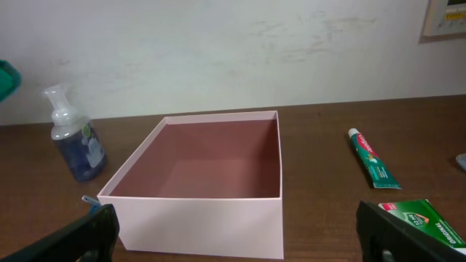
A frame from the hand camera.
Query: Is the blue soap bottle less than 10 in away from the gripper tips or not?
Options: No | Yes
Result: No
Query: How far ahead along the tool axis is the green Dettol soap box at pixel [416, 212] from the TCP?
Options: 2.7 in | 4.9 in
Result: 4.9 in
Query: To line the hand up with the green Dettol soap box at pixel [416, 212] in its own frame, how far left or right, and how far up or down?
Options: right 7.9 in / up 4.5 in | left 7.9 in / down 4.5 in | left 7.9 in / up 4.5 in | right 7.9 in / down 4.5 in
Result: right 7.9 in / down 4.5 in
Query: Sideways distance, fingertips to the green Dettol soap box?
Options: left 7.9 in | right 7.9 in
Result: right 7.9 in
